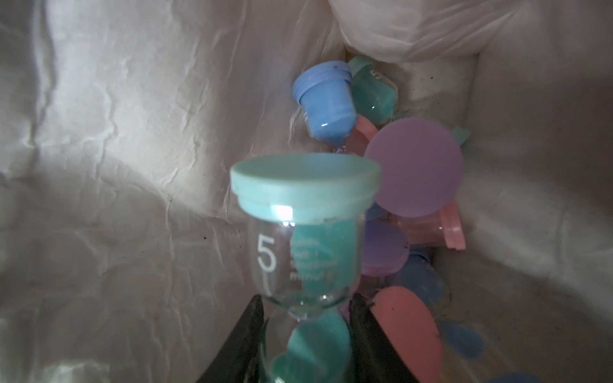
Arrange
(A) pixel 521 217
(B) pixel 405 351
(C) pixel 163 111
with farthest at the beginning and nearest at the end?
(A) pixel 521 217 > (B) pixel 405 351 > (C) pixel 163 111

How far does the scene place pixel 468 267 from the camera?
155mm

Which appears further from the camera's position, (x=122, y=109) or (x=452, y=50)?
(x=452, y=50)

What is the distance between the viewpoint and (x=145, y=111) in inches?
3.11

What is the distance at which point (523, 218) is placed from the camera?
5.26 inches

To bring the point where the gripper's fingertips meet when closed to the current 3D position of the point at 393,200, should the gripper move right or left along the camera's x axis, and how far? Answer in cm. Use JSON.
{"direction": "right", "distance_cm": 4.0}

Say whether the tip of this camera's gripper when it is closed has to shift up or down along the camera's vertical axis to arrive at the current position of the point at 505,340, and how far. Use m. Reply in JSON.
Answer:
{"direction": "down", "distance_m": 0.040}

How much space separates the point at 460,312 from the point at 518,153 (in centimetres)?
11.0

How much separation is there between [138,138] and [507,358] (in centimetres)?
22.9

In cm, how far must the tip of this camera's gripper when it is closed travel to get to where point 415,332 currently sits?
6.8

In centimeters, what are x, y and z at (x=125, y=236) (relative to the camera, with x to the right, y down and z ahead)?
(-7.9, 2.0, 9.6)

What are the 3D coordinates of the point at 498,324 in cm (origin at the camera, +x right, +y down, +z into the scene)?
(12.7, 8.3, 14.0)

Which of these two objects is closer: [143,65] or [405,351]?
[143,65]

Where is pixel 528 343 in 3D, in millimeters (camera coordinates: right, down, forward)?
(133, 86, 127)

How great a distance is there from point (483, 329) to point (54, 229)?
234 mm

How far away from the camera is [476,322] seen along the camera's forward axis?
0.489 feet

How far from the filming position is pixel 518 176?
0.444 feet

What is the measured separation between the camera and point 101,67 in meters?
0.064

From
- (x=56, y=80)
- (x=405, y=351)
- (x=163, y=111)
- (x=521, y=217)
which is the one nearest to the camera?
(x=56, y=80)

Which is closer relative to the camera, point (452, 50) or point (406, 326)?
point (406, 326)

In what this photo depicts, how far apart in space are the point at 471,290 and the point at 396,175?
0.121 meters

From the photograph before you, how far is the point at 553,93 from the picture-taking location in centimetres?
12.2

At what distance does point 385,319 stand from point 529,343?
0.301 ft

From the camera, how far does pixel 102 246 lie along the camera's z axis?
0.089 metres

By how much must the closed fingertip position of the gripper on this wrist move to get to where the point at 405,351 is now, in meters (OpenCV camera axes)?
(0.052, 0.027, 0.014)

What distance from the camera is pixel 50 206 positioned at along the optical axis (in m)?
0.075
